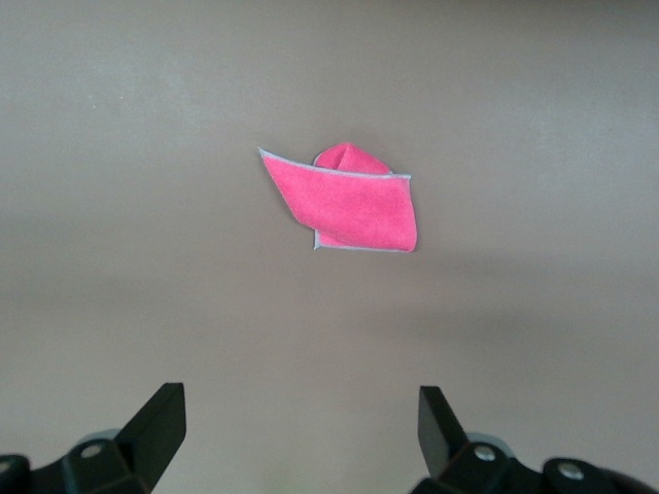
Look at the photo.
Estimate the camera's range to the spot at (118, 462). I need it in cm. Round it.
10 cm
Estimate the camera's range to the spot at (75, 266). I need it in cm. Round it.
56 cm
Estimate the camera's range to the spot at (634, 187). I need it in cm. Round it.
54 cm
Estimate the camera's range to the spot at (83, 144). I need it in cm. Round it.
53 cm
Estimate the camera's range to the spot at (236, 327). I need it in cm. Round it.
58 cm
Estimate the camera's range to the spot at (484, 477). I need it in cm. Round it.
9 cm
